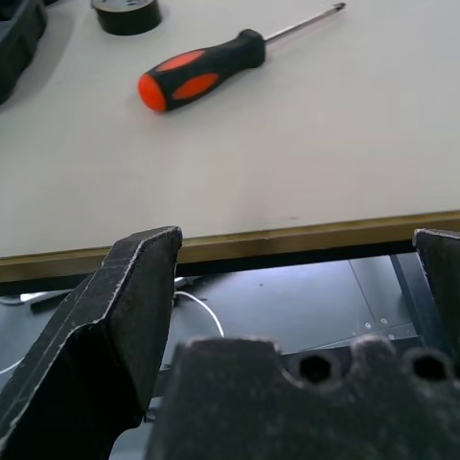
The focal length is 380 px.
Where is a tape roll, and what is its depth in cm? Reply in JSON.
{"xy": [126, 14], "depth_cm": 28.3}
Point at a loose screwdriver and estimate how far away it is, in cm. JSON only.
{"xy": [206, 70], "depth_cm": 23.8}
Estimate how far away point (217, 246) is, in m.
0.187
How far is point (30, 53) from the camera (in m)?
0.271
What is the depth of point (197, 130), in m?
0.230
